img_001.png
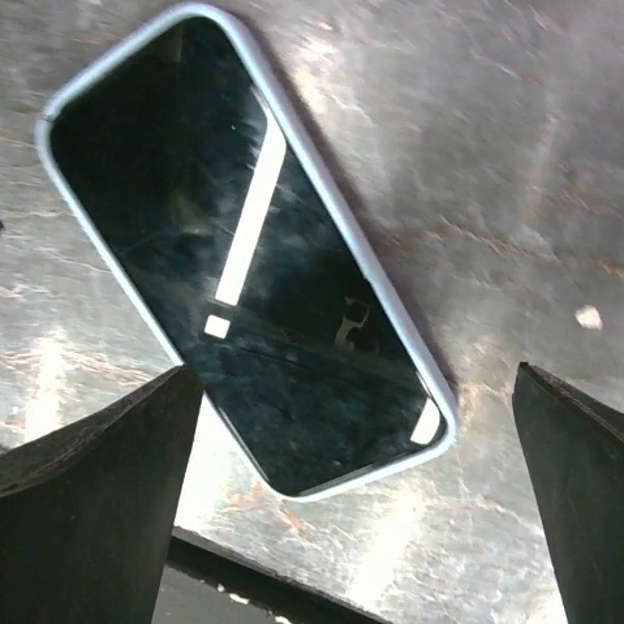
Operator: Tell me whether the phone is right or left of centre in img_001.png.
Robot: left
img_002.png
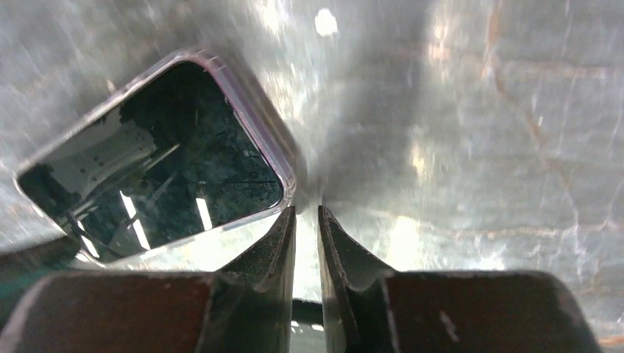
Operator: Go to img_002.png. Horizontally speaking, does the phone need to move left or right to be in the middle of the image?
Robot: right
